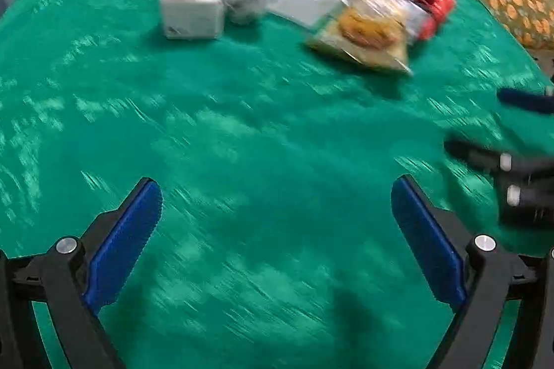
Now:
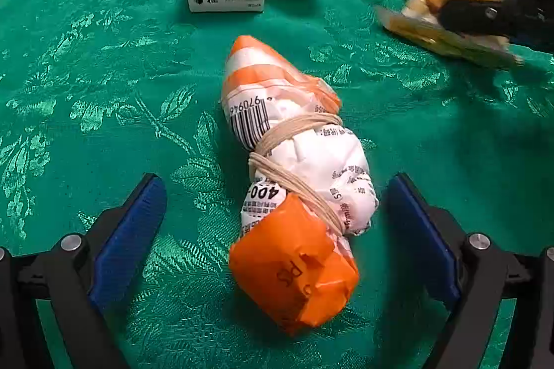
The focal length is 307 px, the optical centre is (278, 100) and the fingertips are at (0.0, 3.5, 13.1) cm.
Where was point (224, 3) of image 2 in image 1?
[190, 32]
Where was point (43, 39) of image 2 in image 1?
[49, 52]
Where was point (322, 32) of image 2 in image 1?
[260, 52]
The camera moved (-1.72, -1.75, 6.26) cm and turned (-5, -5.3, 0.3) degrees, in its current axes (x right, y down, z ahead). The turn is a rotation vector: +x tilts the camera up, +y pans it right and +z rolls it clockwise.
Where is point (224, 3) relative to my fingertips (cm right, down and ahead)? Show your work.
Match in image 1: (190, 32)
Lens distortion: small
With the camera's turn undone = (190, 32) rotated by (5, 5.3, -0.3) degrees = (218, 5)
Shift in x = 218 - 224 = -6 px, too small to triangulate
Depth by eye ~ 17.3 cm
Right of the camera ~ -3.2 cm
Down from the camera ~ -5.7 cm
From the fingertips = (right, down, depth) - fingertips = (-3.2, -5.7, 17.3) - (0.0, 3.5, 13.1) = (-3.2, -9.2, 4.2) cm
Between the fingers? no
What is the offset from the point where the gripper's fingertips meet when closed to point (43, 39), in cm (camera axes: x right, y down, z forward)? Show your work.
Match in image 1: (49, 52)
Lens distortion: too large to triangulate
Depth by eye ~ 16.8 cm
Right of the camera ~ -16.7 cm
Down from the camera ~ -4.4 cm
From the fingertips = (right, down, depth) - fingertips = (-16.7, -4.4, 16.8) - (0.0, 3.5, 13.1) = (-16.7, -7.9, 3.7) cm
Between the fingers? no
